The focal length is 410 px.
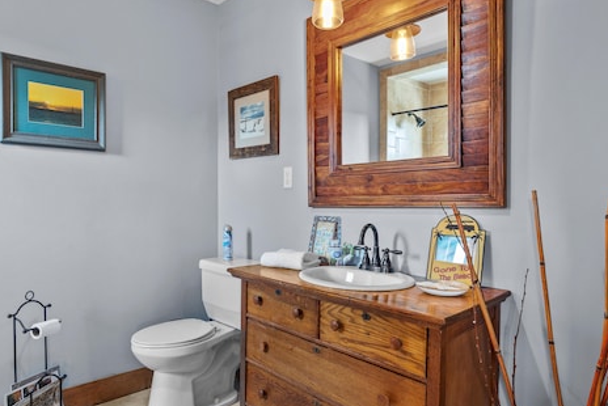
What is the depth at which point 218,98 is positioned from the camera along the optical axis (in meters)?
2.84

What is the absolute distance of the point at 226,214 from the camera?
277 centimetres

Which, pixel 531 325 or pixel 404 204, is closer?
pixel 531 325

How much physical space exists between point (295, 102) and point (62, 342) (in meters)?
1.83

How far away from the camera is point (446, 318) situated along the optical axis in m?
1.11

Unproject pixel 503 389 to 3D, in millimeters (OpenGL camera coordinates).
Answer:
(720, -674, -1439)

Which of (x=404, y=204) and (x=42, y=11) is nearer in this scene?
(x=404, y=204)

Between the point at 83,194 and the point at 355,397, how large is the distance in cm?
182

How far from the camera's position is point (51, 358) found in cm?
215

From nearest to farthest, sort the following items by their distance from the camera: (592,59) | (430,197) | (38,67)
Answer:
(592,59), (430,197), (38,67)

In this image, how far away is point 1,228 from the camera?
6.62ft

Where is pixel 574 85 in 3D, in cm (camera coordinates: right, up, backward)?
(87, 38, -131)

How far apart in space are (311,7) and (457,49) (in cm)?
93

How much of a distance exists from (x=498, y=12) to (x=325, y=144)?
925 millimetres

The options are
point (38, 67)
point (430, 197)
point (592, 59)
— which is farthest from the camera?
point (38, 67)

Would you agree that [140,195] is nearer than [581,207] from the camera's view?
No

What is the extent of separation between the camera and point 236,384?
2.42m

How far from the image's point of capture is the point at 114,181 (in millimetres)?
2386

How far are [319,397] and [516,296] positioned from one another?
0.80m

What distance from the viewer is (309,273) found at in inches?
67.7

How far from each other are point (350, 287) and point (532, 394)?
0.73m

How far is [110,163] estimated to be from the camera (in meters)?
2.37

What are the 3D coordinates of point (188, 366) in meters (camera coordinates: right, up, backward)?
(-0.59, -0.84, -2.06)
